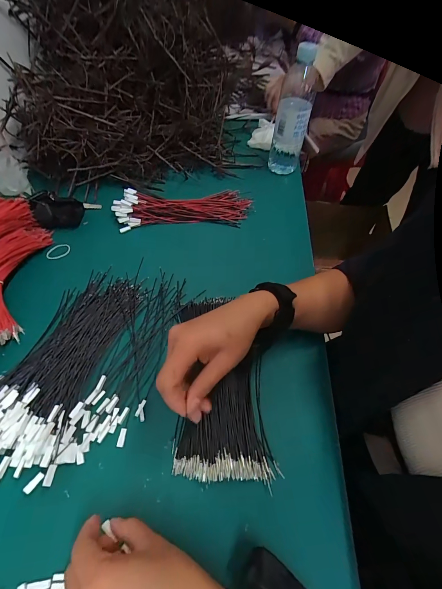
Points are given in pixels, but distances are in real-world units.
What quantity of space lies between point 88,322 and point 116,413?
140 millimetres

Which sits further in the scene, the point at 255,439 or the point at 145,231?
the point at 145,231

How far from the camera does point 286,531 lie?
0.306 metres

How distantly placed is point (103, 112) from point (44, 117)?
106 millimetres

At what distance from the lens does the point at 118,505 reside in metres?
0.308

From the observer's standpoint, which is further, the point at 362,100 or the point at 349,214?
the point at 349,214

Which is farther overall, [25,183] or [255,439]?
[25,183]

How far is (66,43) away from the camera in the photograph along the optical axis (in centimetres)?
56.8

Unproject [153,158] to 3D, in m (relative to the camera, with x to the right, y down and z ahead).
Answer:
(-0.143, -0.289, 0.625)

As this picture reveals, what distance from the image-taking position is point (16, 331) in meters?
0.412

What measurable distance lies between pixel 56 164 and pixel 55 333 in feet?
1.214

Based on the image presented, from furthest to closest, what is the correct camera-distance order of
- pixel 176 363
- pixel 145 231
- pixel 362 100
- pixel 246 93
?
pixel 362 100, pixel 246 93, pixel 145 231, pixel 176 363

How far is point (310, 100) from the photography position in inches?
22.70

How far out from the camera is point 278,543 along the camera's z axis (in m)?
0.299

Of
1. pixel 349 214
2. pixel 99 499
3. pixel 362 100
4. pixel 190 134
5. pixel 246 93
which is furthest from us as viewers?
pixel 349 214

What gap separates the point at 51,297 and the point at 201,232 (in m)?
0.282

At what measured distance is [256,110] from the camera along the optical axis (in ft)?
2.782

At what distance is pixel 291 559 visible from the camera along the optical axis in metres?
0.292

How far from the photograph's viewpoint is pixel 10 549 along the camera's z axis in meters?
0.285

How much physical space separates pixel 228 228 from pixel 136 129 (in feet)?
0.963

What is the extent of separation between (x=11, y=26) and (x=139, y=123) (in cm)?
27.2

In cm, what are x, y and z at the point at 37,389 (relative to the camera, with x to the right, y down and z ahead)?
(-21.9, 11.4, 35.1)

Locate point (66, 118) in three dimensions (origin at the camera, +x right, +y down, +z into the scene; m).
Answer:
(-0.281, -0.320, 0.534)
